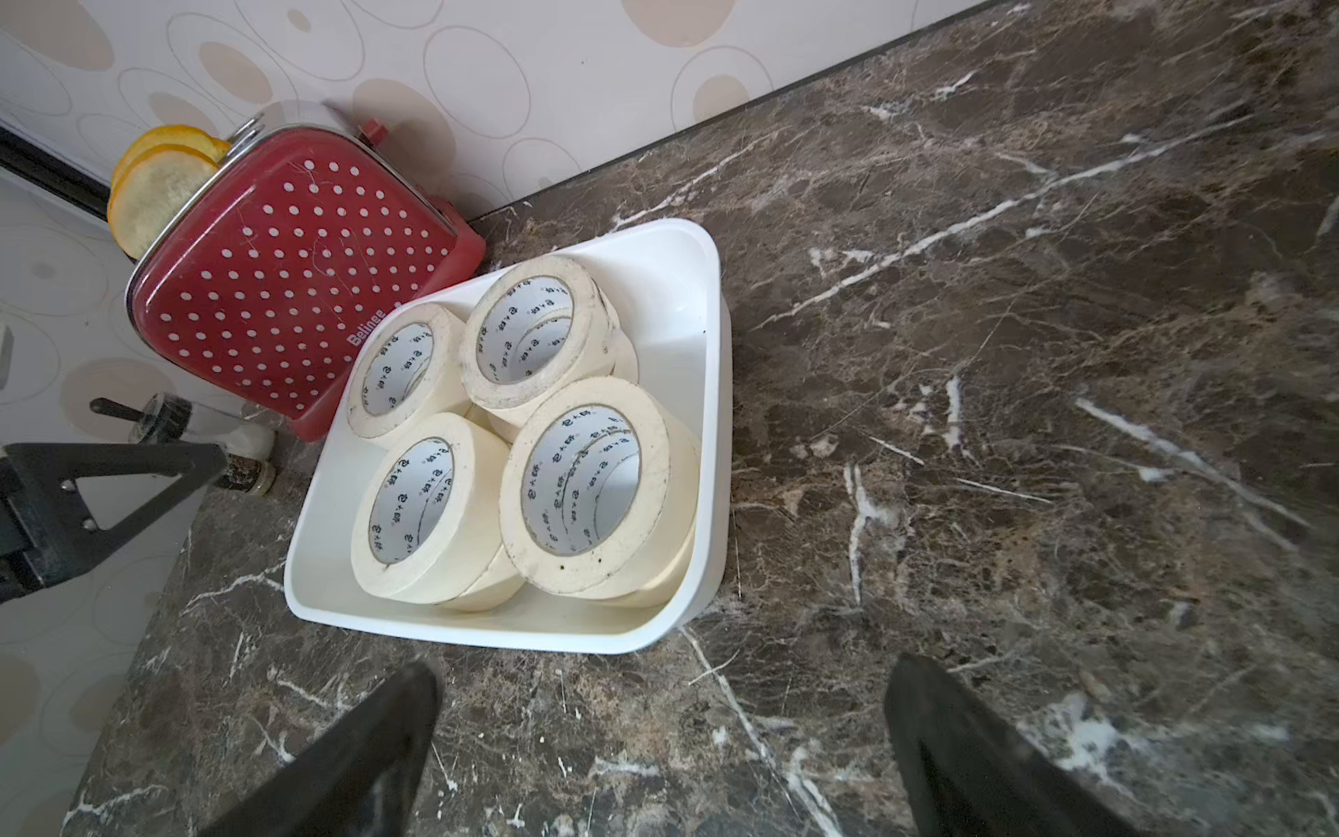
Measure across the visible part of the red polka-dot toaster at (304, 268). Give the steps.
True size ≈ 24.4 cm
Edge pixels: (208, 380), (391, 168)
Size in pixels = sqrt((391 - 208)^2 + (380 - 168)^2) = 280 px
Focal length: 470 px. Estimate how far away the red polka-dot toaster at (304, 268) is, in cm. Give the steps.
Distance from the camera = focal length * true size / size in pixels = 470 * 24.4 / 280 = 41.0 cm
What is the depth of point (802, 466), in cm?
28.5
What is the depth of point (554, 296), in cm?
35.6
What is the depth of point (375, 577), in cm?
28.9
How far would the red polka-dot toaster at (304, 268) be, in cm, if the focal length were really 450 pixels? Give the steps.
Distance from the camera = focal length * true size / size in pixels = 450 * 24.4 / 280 = 39.2 cm
